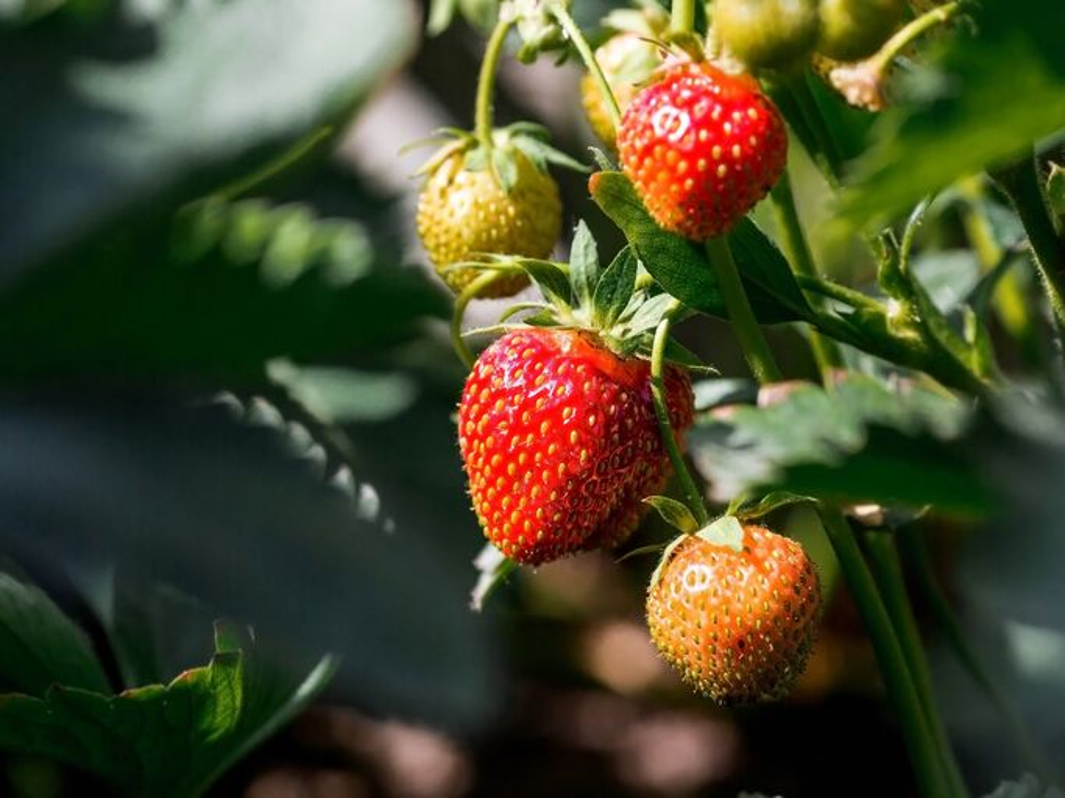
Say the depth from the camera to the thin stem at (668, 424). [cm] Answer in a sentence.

The thin stem at (668, 424) lies at roughly 30.3 centimeters from the camera.

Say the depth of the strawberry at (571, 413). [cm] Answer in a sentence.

The strawberry at (571, 413) lies at roughly 31.2 centimeters from the camera.

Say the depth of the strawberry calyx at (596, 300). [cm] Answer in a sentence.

The strawberry calyx at (596, 300) lies at roughly 31.6 centimeters from the camera.

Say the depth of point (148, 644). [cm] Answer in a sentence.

Point (148, 644) lies at roughly 38.2 centimeters from the camera.

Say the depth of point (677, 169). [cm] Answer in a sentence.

Point (677, 169) lies at roughly 28.0 centimeters from the camera.

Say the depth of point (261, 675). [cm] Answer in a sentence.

Point (261, 675) lies at roughly 34.7 centimeters from the camera.

